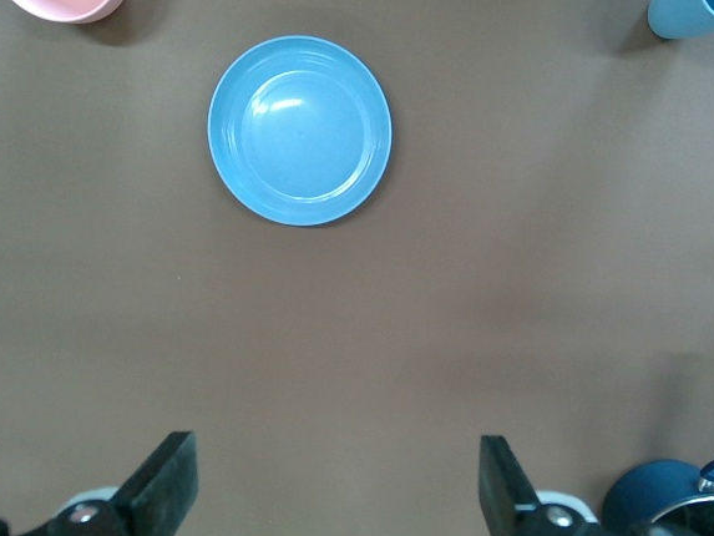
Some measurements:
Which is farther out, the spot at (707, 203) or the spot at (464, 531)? spot at (464, 531)
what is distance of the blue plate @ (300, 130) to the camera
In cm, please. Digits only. 54.2
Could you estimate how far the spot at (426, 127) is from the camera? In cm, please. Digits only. 54.0
